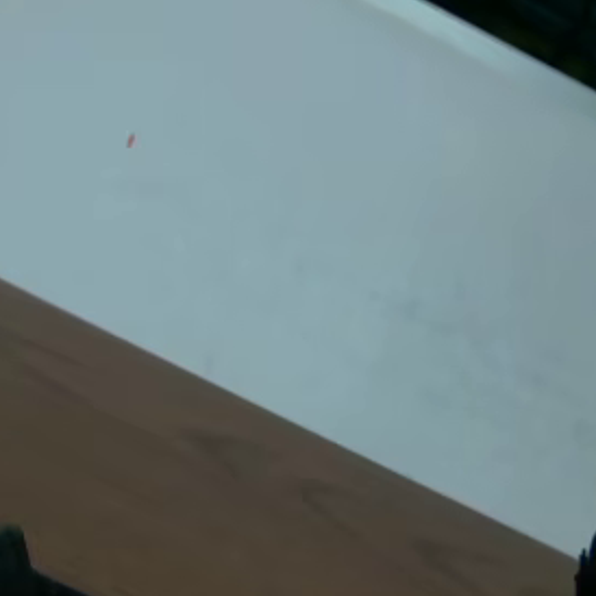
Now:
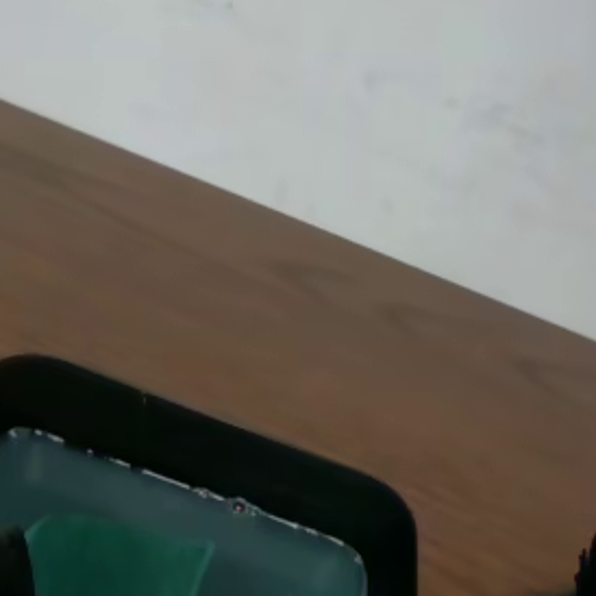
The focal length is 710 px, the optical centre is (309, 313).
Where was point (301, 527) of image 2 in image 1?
out of view
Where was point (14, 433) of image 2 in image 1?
out of view
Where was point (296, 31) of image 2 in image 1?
[236, 222]
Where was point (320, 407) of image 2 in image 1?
[226, 591]
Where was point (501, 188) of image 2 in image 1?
[413, 375]
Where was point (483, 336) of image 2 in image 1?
[391, 516]
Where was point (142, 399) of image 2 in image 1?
[51, 587]
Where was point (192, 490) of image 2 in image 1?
out of view
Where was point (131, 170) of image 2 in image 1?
[67, 333]
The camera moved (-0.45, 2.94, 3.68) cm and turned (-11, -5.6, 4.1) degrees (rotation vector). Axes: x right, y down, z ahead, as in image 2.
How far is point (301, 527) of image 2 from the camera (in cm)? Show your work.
In image 1: out of view, so can't triangulate
Depth ≈ 32.1 cm
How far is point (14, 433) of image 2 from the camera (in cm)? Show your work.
In image 1: out of view, so can't triangulate
Depth ≈ 30.8 cm
